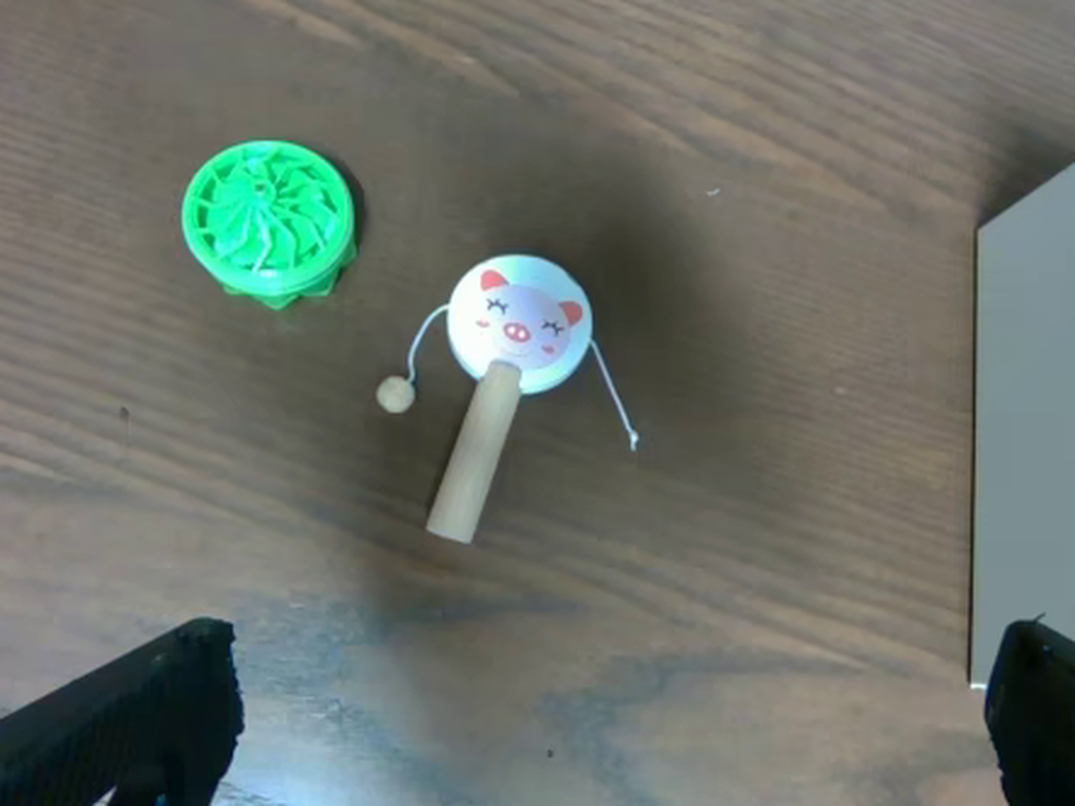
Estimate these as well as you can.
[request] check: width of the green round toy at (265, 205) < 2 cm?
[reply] no
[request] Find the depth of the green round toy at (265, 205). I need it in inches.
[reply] I'd estimate 9.7 in.
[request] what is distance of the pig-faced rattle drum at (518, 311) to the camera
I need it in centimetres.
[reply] About 27.2 cm.
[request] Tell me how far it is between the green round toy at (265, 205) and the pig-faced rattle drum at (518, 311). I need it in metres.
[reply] Looks like 0.087 m.
